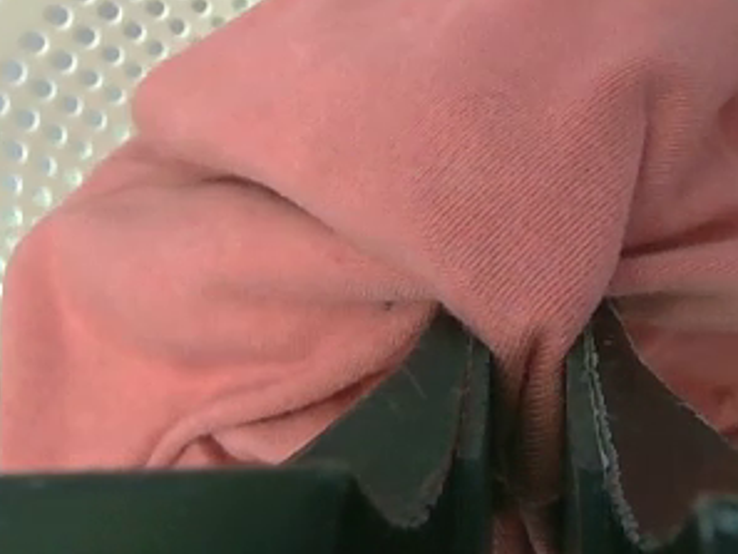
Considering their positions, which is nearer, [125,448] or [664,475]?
[664,475]

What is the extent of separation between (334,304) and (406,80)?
33mm

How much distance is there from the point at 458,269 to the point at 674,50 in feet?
0.17

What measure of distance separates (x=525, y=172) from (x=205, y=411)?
5.9 centimetres

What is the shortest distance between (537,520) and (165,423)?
0.201 feet

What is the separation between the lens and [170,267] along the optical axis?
15.2 cm

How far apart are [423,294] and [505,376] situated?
2.0 centimetres

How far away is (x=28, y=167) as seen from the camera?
0.35 meters

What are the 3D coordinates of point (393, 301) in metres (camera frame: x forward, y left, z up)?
(0.135, -0.004, -0.003)

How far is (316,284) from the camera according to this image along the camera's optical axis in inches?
5.43

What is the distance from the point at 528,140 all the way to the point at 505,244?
15mm

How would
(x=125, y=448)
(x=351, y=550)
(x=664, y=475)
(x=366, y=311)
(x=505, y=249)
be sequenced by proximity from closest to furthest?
(x=351, y=550), (x=664, y=475), (x=505, y=249), (x=366, y=311), (x=125, y=448)

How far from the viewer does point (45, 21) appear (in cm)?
33.8

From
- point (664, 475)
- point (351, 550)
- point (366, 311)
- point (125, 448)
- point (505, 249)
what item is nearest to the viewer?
point (351, 550)

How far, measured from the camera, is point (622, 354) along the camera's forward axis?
11.0 centimetres

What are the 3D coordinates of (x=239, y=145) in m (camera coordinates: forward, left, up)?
(0.146, 0.018, 0.019)

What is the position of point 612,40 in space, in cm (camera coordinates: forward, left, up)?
(13.8, -3.6, 3.5)

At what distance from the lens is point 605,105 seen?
12.8 cm

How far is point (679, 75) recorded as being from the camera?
0.451 ft

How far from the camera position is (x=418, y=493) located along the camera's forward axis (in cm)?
7.5

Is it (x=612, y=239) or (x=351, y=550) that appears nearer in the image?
(x=351, y=550)

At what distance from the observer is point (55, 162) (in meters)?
0.36
